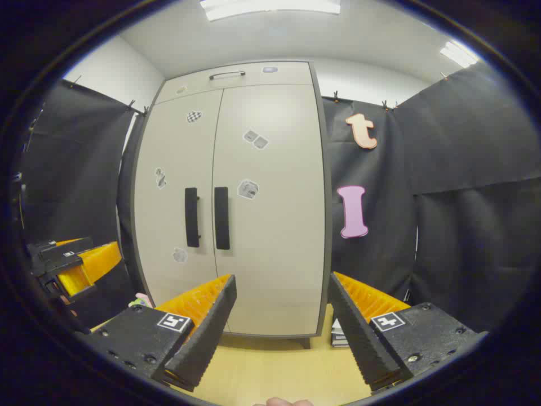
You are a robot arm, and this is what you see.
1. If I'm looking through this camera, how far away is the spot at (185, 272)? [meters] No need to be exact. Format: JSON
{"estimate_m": 0.40}
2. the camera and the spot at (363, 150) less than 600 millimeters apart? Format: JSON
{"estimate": false}
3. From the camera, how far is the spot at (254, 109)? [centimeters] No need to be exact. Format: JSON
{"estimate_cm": 40}
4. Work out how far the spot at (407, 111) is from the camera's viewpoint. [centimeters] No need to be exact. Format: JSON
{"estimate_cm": 79}
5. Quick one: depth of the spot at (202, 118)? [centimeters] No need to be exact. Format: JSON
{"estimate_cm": 41}
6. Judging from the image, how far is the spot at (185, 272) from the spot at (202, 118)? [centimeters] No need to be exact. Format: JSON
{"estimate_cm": 46}
